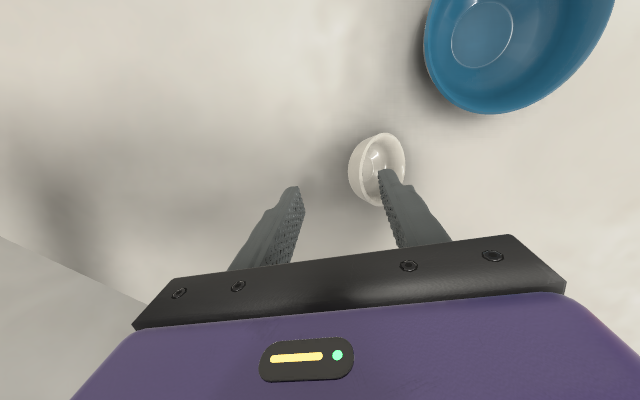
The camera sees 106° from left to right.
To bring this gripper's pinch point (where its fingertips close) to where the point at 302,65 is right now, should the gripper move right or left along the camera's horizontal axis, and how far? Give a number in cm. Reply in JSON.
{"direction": "left", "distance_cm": 3.1}

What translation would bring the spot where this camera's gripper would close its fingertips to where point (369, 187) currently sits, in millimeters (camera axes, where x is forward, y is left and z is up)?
(55, -34, 7)

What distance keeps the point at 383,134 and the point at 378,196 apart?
0.059 m

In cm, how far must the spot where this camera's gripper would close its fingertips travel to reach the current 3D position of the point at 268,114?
11.5

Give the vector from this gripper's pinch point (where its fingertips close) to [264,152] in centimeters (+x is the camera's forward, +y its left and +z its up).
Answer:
(6.9, 7.3, 4.4)

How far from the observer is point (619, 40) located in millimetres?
191

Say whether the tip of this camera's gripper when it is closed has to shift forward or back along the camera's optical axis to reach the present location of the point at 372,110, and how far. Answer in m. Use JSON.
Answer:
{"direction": "forward", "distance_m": 0.042}

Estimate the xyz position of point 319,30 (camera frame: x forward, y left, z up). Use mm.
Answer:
(205, 0, 144)

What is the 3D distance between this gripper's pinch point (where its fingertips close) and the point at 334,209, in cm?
9.1

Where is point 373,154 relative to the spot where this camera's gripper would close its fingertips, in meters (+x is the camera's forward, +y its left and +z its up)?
(0.052, -0.037, 0.039)

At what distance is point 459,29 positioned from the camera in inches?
7.51

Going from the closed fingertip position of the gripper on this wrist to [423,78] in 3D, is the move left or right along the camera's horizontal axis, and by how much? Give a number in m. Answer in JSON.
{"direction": "right", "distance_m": 0.076}

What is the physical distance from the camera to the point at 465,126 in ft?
0.743

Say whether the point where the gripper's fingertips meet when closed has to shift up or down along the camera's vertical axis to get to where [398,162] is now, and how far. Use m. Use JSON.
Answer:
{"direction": "up", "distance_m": 0.031}

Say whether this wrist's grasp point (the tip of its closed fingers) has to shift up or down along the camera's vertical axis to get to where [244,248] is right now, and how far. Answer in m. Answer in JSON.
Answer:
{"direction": "down", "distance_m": 0.029}

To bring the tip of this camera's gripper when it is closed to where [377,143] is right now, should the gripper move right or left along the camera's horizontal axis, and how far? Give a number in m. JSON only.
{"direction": "right", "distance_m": 0.039}

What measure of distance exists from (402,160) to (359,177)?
6.2 cm

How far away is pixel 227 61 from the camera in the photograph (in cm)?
22.1

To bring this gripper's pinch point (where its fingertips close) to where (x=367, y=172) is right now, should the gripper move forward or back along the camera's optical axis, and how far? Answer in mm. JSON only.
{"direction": "forward", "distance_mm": 54}

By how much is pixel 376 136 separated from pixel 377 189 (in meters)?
0.059
